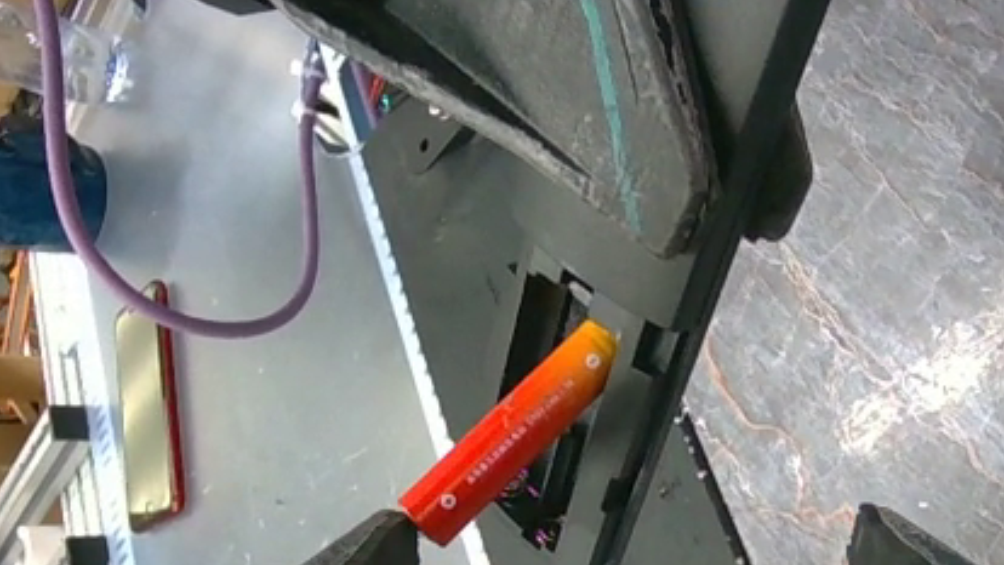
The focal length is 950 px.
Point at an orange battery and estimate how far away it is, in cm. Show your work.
Position in the image: (539, 411)
Edge pixels: (418, 527), (615, 337)
Span in the image = sqrt((615 - 418)^2 + (527 - 337)^2) = 274 px
Physical span ≈ 4.2 cm
Depth = focal length * physical span / span in the image = 950 * 4.2 / 274 = 14.6 cm
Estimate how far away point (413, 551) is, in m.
0.145
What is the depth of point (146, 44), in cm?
67.3
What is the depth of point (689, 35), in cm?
11.9
